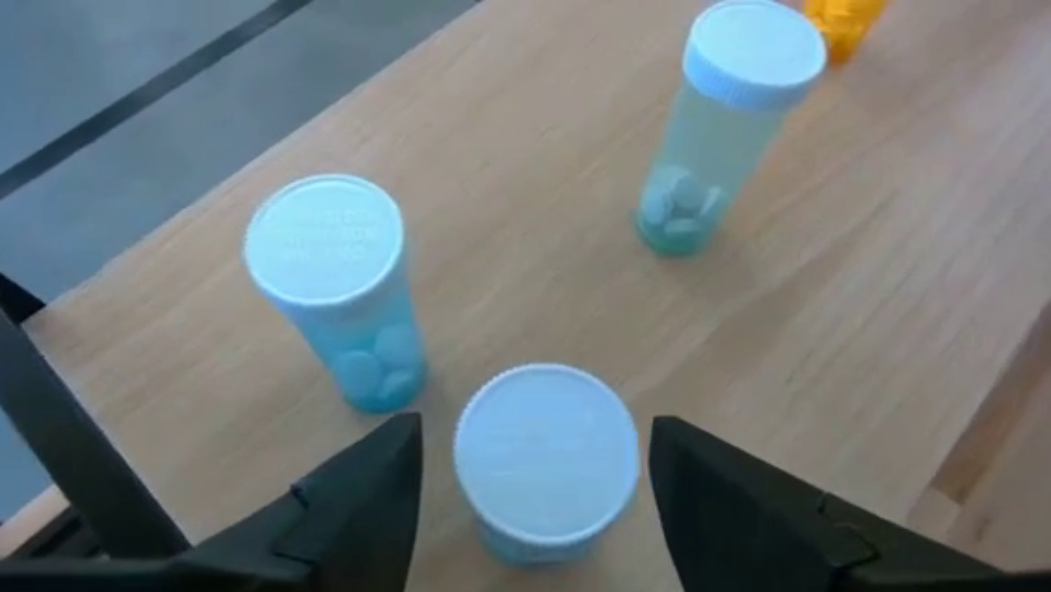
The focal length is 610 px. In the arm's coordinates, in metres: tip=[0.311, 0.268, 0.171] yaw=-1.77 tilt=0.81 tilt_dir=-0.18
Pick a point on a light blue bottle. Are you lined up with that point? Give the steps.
Light blue bottle: pixel (545, 462)
Spot straight below the gripper: (549, 445)
Offset right in the picture ≈ -0.002 m
Offset up in the picture ≈ -0.010 m
Picture right, in the arm's axes = (cos(yaw), sin(yaw)) = (cos(-1.77), sin(-1.77)) = (-0.198, -0.980)
Picture up, in the arm's axes = (-sin(yaw), cos(yaw)) = (0.980, -0.198)
Move = offset right · picture right + offset up · picture up = -0.002 · (-0.198, -0.980) + (-0.010) · (0.980, -0.198) = (-0.009, 0.004) m
Target = tip + move = (0.311, 0.268) + (-0.009, 0.004) = (0.302, 0.272) m
Distance to move = √((-0.009)² + 0.004²) = 0.010 m
Lined up (within 0.02 m)? 0.010 < 0.02, so yes
